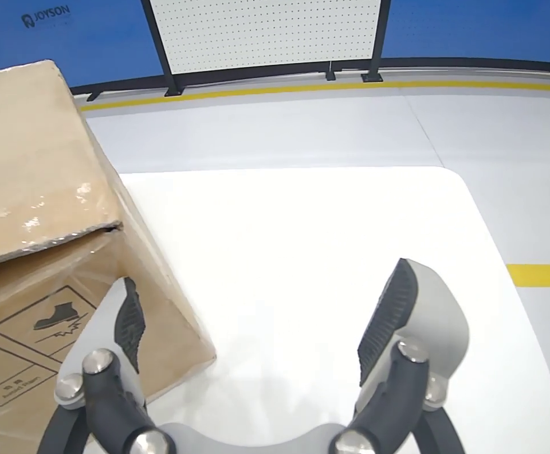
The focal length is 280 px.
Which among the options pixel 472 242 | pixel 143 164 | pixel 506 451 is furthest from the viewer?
pixel 143 164

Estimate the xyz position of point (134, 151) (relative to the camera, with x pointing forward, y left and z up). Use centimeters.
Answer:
(172.3, 87.1, 45.4)

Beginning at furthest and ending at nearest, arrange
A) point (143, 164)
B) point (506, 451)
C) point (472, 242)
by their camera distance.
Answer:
point (143, 164)
point (472, 242)
point (506, 451)

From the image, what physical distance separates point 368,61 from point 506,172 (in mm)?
1287

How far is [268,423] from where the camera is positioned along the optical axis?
201 millimetres

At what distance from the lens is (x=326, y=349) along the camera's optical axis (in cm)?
23.5

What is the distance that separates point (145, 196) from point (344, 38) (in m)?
2.168

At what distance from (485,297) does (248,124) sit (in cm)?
174.8

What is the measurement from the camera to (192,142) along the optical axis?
5.683 feet

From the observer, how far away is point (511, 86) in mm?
1932

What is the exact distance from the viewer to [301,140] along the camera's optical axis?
165.6cm

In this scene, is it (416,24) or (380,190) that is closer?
(380,190)

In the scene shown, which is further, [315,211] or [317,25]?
[317,25]

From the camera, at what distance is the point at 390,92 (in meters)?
1.962

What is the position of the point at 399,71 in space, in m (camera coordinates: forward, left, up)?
(2.160, -0.953, 1.175)

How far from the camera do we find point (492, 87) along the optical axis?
1.927 m

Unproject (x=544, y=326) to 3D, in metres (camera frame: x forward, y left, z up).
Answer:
(0.856, -0.897, -0.328)

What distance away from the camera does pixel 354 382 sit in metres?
0.215

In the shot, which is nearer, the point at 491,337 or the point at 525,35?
the point at 491,337

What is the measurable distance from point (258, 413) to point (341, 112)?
189.2 cm

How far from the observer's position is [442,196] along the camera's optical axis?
33.4 cm

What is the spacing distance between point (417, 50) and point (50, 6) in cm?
258.0

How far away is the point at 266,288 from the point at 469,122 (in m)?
1.922
